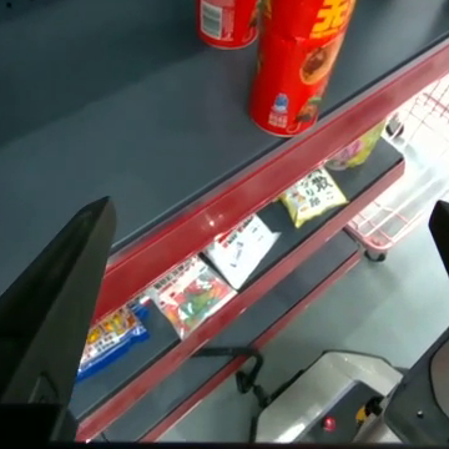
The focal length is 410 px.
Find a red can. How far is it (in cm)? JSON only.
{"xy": [304, 24], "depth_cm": 28.0}
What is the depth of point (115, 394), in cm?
63.4
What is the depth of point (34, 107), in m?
0.366
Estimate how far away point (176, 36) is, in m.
0.427
